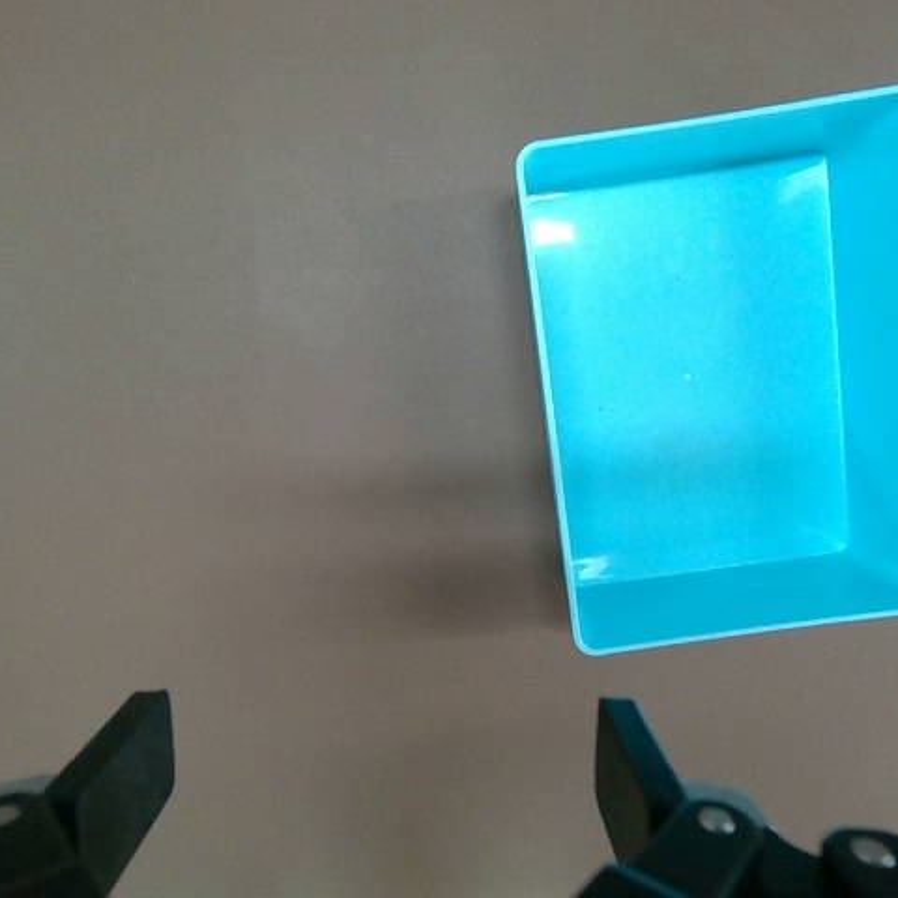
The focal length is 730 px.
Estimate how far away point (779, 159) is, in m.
0.510
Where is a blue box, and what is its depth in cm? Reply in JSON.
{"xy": [736, 266], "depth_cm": 52.4}
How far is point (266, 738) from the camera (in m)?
0.590
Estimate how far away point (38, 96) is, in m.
0.517
